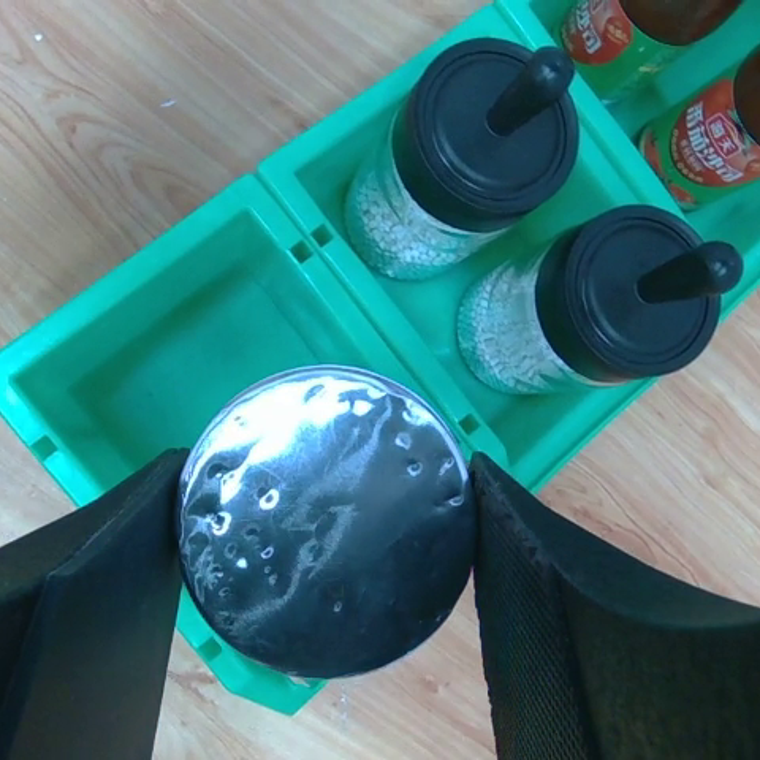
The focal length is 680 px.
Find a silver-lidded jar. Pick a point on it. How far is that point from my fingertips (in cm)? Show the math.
Where the fingertips would meet: pixel (327, 465), depth: about 14.9 cm
Silver-lidded jar: pixel (325, 497), depth: about 12.4 cm
Ahead = object depth - fingertip depth = 12.4 - 14.9 = -2.5 cm
Right of the fingertips: about 0.1 cm
Down from the fingertips: about 0.3 cm
Distance = sqrt(ahead^2 + right^2 + down^2) = sqrt((-2.5)^2 + 0.1^2 + 0.3^2) = 2.5 cm
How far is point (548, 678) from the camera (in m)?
0.072
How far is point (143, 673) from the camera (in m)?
0.105
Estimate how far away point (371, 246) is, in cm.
31.2
